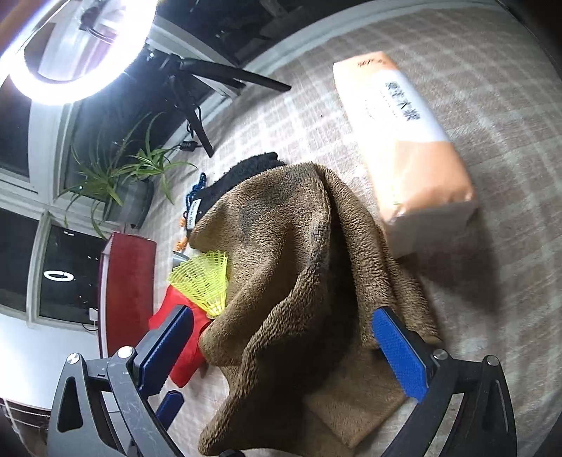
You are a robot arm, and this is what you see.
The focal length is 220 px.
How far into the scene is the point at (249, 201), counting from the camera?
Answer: 16.7 centimeters
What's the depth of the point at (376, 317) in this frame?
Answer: 10.3 centimeters
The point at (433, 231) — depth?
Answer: 8.5 centimeters
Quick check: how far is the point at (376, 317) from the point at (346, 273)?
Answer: 4.6 centimeters
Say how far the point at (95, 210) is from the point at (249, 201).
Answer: 80.5 centimeters
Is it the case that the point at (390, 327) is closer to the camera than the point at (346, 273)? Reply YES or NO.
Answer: YES
